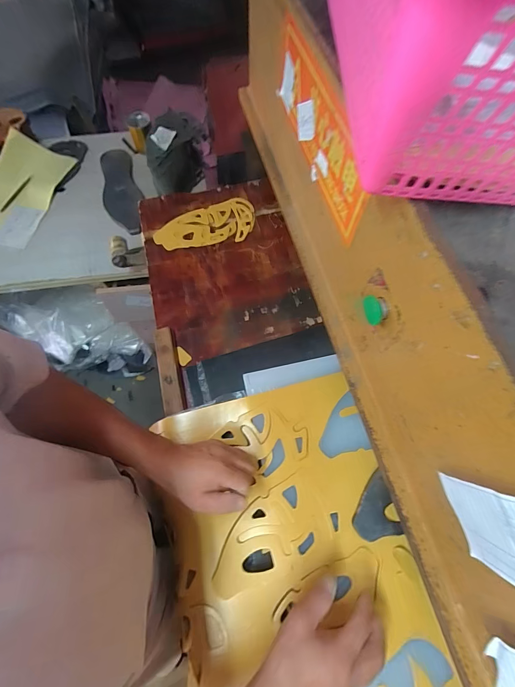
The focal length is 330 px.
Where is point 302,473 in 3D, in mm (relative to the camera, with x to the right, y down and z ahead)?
(71, 207, 521)

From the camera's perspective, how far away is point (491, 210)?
33.1cm

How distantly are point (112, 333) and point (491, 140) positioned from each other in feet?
4.208

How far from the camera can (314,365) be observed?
0.602 meters

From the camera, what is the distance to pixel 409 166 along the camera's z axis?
276 mm

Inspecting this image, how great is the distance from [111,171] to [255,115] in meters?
0.516

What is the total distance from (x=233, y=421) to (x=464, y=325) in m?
0.383

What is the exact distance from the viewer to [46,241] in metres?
0.925

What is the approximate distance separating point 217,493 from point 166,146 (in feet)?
2.712

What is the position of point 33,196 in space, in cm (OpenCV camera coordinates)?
(-68.8, -45.0, 100.5)

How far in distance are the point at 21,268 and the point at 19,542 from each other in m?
0.882

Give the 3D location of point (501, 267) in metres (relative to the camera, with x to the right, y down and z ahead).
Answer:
(0.236, -0.074, 0.316)

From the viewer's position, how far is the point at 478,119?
0.757 ft

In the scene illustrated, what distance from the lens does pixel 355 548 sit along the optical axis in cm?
47.9

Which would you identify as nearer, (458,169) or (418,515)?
(458,169)

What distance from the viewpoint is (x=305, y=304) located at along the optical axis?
68.3 cm

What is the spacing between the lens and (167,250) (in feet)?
2.438

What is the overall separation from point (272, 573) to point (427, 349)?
1.252 feet

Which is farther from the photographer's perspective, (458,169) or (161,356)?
(161,356)

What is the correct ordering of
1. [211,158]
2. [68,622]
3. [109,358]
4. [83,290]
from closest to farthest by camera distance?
1. [68,622]
2. [83,290]
3. [109,358]
4. [211,158]

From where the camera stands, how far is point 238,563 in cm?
47.9

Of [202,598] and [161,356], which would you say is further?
[161,356]

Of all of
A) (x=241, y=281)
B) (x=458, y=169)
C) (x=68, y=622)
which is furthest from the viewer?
(x=241, y=281)
